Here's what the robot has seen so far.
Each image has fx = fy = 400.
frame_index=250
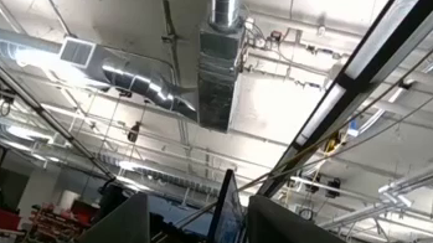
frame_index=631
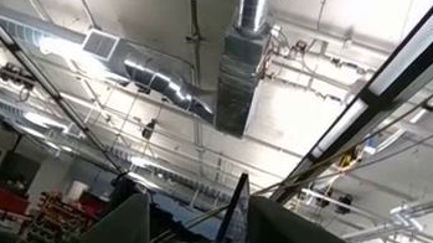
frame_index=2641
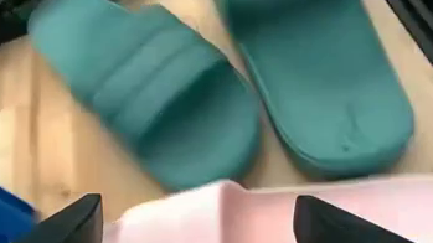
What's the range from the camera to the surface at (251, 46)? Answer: Roughly 0.32 m from the viewpoint.
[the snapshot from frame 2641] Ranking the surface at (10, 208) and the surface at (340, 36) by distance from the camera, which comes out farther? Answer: The farther one is the surface at (340, 36).
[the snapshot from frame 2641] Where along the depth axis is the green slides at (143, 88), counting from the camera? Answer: That's 0.29 m.
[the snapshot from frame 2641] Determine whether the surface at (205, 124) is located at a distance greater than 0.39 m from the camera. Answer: No.
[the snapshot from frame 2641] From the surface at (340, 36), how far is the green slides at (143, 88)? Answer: About 0.15 m.
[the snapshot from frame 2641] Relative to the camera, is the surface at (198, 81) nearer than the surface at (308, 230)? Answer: No.
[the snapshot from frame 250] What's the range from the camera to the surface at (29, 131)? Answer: Roughly 4.49 m.
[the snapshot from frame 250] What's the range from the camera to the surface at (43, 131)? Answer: About 4.54 m.
